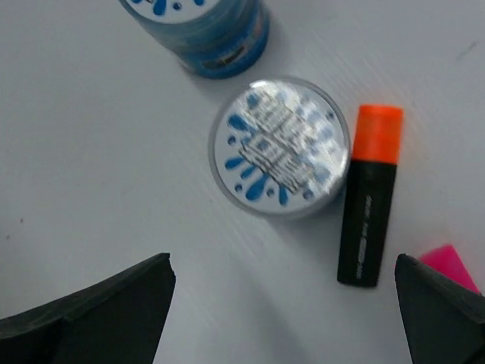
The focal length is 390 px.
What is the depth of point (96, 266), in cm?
25.3
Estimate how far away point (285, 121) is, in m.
0.17
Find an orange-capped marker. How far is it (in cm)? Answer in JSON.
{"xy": [378, 133], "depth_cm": 21.7}
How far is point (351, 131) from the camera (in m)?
0.23
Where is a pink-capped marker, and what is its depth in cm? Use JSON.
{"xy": [444, 260], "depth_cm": 21.5}
